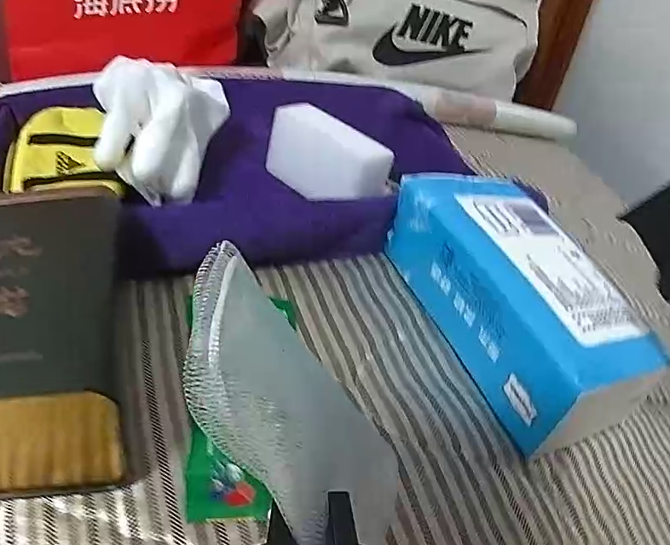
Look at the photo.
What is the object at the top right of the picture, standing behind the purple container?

It is a light grey or beige bag with a Nike logo.

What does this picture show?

It shows a robot or hand-held gripper's view of a mesh item and assorted household goods on a striped cloth.

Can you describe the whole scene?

Various items are laid out on a striped cloth, including a purple bin holding a few things, a blue package, a dark box and a green packet. A whitish mesh item is in the foreground, near the tips of a dark gripper. Behind everything are a red bag and a light-coloured Nike bag.

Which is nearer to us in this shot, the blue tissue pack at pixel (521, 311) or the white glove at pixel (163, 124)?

the blue tissue pack

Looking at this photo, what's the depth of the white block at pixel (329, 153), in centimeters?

approx. 31.9 centimeters

